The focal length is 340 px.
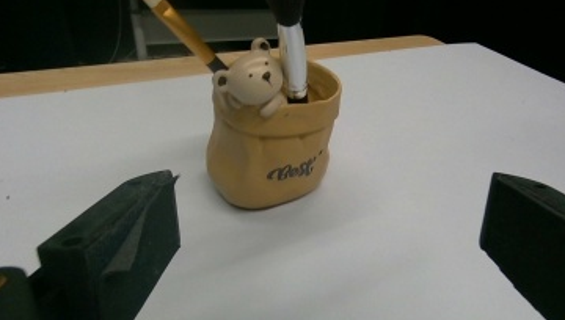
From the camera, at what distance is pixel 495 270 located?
7.99 inches

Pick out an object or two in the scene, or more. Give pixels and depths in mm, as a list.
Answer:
- black-bristled brush (289, 35): 156 mm
- gold-handled brush (178, 22): 160 mm
- pot (269, 148): 194 mm

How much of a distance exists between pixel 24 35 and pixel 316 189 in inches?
64.68

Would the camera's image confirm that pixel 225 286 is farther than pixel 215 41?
No

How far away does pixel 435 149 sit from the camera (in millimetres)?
304

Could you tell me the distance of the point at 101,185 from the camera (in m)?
0.23

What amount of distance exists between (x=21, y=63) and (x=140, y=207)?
1804 mm

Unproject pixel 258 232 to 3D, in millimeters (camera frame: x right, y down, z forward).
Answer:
(-15, 45, 211)

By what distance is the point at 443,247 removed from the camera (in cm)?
21.4

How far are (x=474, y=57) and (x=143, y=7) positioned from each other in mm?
1394

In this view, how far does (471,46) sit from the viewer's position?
1.833 feet

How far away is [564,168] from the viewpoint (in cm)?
29.8

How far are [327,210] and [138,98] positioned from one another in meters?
0.21

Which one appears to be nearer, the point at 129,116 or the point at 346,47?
the point at 129,116

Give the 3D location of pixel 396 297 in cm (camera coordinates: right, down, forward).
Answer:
(6.3, 7.6, 18.3)

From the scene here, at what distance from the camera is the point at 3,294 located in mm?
53

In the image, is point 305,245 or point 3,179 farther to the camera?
point 3,179

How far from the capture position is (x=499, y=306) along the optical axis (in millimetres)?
183
